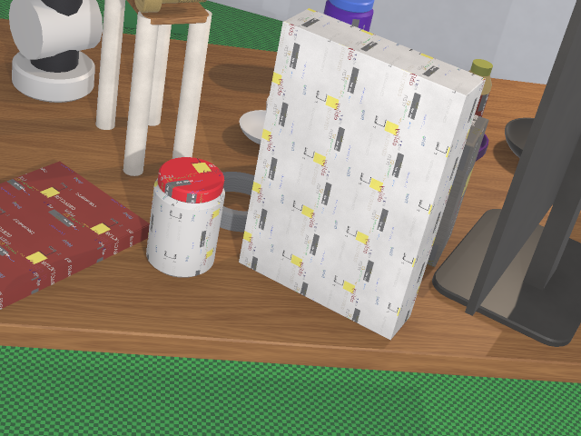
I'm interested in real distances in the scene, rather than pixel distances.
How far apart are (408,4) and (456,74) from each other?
9.033 feet

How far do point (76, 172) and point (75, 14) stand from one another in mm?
231

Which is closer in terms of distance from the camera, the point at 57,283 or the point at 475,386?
the point at 57,283

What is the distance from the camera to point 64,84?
1320 mm

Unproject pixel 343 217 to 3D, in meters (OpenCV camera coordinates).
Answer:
(0.055, 0.000, 1.015)

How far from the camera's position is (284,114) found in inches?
39.27

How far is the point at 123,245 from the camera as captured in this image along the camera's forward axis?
1096 millimetres

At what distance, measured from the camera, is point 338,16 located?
4.685 ft

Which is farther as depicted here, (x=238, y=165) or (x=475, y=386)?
(x=475, y=386)

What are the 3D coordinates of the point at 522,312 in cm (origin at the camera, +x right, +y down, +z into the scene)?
(26.2, 10.6, 111.8)

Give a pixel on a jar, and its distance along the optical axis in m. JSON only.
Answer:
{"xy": [185, 217], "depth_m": 1.025}

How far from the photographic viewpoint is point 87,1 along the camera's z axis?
1314mm

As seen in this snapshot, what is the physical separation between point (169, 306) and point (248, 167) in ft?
1.005

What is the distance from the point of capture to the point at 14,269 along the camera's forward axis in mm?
1010

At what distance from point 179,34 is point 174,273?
8.319 feet

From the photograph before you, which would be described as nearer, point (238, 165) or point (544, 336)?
point (544, 336)

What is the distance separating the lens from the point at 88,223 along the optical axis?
1095mm

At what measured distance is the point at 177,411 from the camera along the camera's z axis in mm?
2024
